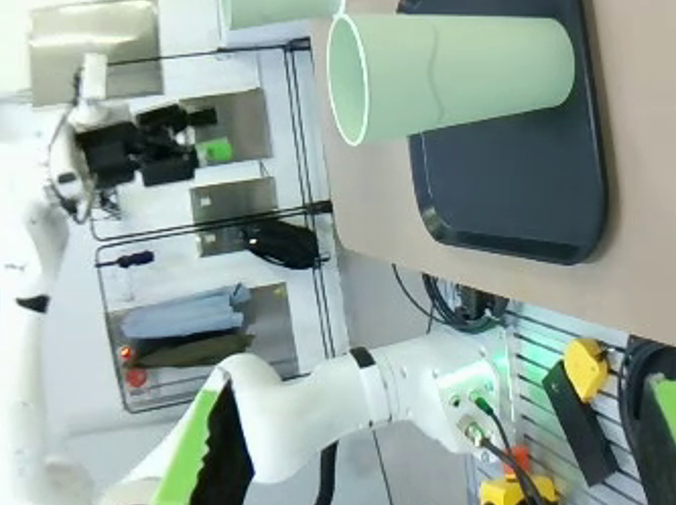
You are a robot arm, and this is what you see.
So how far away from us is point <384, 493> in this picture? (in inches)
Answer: That's 192 in.
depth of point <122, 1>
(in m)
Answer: Its depth is about 4.04 m.
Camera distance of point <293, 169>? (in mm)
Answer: Around 4347 mm.
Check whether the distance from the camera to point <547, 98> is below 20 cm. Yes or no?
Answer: no
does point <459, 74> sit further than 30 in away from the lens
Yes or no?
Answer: no
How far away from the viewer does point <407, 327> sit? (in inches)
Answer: 141 in.
